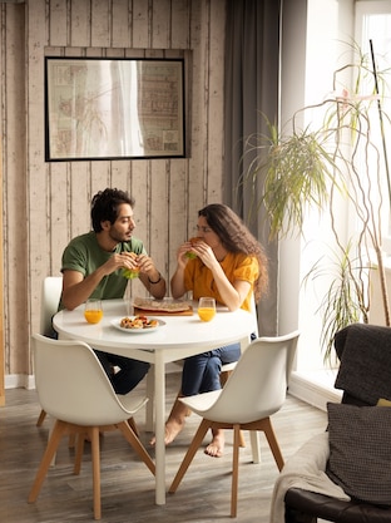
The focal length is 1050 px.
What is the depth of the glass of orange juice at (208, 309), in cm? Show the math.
Edges: (207, 297), (207, 322)
Real size ≈ 11.3 cm
Apparent size = 322 − 297 = 25 px
Depth = focal length × real size ÷ apparent size = 1050 × 11.3 ÷ 25 = 474.6 cm
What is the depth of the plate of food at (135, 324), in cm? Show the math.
Edges: (112, 324), (165, 324)
Real size ≈ 23.9 cm
Apparent size = 165 − 112 = 53 px
Depth = focal length × real size ÷ apparent size = 1050 × 23.9 ÷ 53 = 473.5 cm
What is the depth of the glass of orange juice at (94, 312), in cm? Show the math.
Edges: (93, 299), (93, 324)
Real size ≈ 11.2 cm
Apparent size = 324 − 299 = 25 px
Depth = focal length × real size ÷ apparent size = 1050 × 11.2 ÷ 25 = 470.4 cm
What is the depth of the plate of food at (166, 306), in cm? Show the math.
Edges: (132, 306), (192, 308)
Real size ≈ 28.5 cm
Apparent size = √((192 − 132)² + (308 − 306)²) = 60 px
Depth = focal length × real size ÷ apparent size = 1050 × 28.5 ÷ 60 = 498.8 cm
